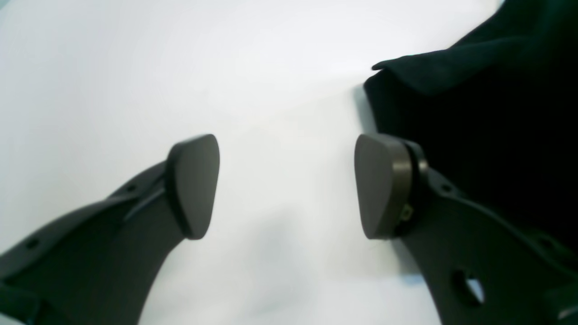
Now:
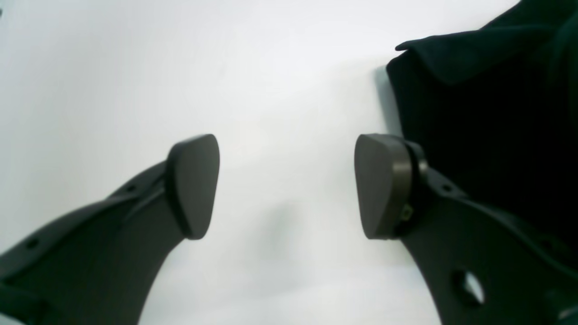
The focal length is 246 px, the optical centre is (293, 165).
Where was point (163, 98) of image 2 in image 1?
[151, 118]
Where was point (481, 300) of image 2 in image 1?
on the gripper
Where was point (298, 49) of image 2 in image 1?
[280, 68]
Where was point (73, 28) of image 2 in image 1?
[63, 50]
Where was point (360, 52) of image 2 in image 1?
[340, 69]
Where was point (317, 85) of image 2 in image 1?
[300, 102]
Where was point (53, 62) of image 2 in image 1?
[43, 84]
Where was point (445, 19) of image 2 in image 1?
[422, 35]
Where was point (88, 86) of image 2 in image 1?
[77, 108]
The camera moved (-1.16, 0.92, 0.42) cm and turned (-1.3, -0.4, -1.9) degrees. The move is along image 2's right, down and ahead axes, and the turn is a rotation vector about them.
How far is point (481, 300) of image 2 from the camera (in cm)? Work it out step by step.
In image 1: it moves with the camera, so can't triangulate
Estimated depth ≈ 5.9 cm
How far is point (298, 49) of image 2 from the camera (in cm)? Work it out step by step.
In image 1: (280, 68)
Lens distortion: small
Corrected for the turn = (280, 68) rotated by (1.3, 0.4, 1.9) degrees = (285, 61)
Disparity in x = 285 − 298 = -13 px
Pixels from centre = 285 − 293 = -8 px
Depth = (focal length × move right − pixels from centre × move ahead) / disparity = (246 × (-1.16) − (-8) × 0.42) / (-13) = (-285.36 − (-3.36)) / (-13) = -282 / (-13) = 21.7 cm
